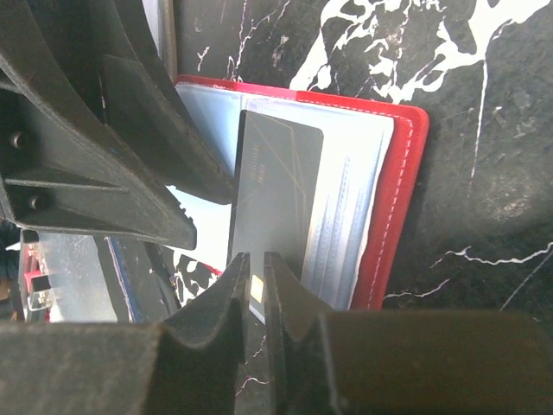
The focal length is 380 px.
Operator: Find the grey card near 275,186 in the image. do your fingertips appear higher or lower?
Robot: The fingertips are lower in the image.
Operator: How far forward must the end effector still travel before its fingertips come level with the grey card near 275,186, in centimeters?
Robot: Around 2.2 centimeters forward.
